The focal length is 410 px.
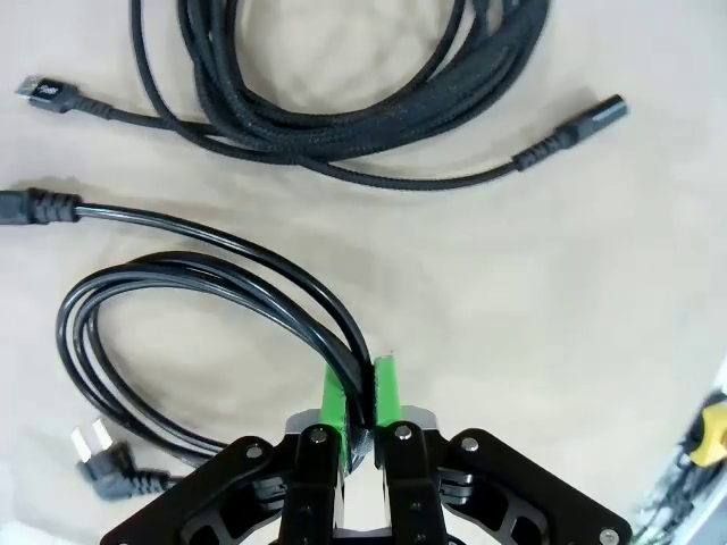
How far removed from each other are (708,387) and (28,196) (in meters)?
0.410

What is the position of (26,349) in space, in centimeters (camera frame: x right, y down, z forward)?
(-18.6, 3.9, 17.2)

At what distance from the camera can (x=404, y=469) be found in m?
0.090

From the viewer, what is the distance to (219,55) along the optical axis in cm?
11.2

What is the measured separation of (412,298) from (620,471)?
0.217m

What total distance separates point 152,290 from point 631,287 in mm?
226

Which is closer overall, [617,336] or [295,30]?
[295,30]

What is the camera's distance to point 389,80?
5.45 inches

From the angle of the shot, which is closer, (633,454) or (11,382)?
(11,382)

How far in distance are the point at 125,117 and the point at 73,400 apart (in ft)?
0.518

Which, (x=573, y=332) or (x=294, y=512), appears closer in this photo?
(x=294, y=512)

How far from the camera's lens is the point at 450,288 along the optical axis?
0.171m

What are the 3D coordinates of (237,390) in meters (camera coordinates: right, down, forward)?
(-0.059, 0.052, 0.184)

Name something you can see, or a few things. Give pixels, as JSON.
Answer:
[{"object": "thin black cable", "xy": [172, 265]}]

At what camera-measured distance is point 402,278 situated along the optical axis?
0.168 metres

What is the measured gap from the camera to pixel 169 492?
8.2 cm

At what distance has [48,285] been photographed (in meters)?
0.160

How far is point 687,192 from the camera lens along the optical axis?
0.159 m
